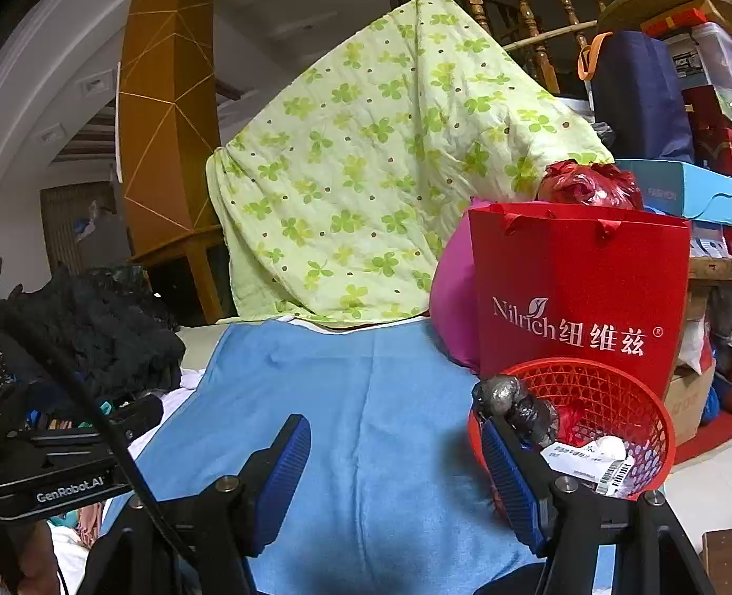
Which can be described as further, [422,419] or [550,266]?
[422,419]

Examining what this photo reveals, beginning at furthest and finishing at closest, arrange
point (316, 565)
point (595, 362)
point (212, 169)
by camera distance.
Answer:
1. point (212, 169)
2. point (595, 362)
3. point (316, 565)

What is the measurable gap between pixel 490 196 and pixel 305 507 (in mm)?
877

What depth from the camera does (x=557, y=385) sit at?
1.237ft

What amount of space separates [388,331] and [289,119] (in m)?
1.01

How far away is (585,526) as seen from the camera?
51 mm

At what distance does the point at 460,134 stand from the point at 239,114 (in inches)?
159.45

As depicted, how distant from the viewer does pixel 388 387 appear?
2.147 ft

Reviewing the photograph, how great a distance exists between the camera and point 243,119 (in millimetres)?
3680

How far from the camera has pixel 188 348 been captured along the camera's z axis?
3.462 ft

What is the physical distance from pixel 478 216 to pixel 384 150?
85.8 centimetres

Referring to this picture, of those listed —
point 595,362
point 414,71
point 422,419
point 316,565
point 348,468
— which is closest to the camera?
point 316,565

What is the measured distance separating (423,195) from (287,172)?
1.906ft

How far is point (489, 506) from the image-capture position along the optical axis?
1.072 feet

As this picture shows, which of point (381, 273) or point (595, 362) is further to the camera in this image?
point (381, 273)

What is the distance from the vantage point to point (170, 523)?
0.07 meters

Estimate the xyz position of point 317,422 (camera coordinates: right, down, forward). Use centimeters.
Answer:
(-9.9, 24.4, 58.9)

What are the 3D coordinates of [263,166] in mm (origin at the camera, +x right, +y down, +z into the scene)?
(-451, -574, 1265)

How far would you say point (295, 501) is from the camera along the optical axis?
1.321 ft

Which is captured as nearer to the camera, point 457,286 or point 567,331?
point 567,331

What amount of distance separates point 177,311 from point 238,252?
39.5cm

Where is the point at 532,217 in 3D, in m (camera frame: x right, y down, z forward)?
(0.210, -0.107, 0.362)

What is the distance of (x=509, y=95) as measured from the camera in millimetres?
750
